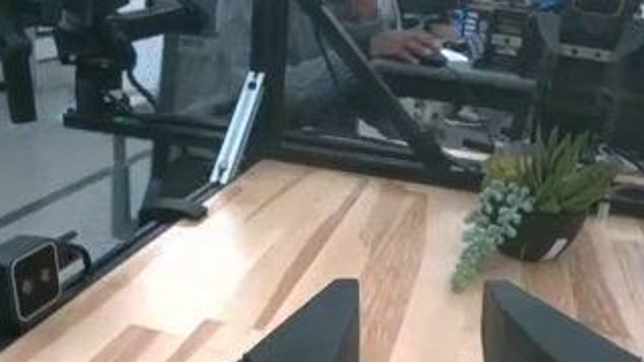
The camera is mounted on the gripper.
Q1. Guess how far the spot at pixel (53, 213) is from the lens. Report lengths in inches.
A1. 110.3 in

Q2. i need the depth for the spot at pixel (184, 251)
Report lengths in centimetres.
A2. 57.2 cm

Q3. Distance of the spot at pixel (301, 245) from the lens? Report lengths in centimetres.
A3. 59.8 cm

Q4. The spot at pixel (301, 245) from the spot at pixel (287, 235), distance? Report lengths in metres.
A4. 0.028 m

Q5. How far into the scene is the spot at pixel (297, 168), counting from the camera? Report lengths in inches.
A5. 32.1 in

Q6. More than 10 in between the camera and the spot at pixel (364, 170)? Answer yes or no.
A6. yes

